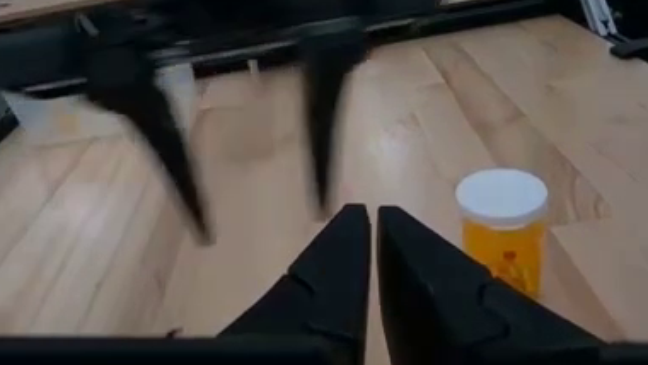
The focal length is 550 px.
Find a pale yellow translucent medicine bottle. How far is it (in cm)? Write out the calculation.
Pixel: (502, 195)
Endpoints: (464, 228), (544, 235)
Size in the image = sqrt((544 - 464)^2 + (235 - 228)^2) = 80 px
Actual size: about 4.0 cm
Depth = focal length * actual size / size in the image = 550 * 4.0 / 80 = 27.5 cm
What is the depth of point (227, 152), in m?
0.53
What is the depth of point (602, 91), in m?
0.51
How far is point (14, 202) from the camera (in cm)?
50.4
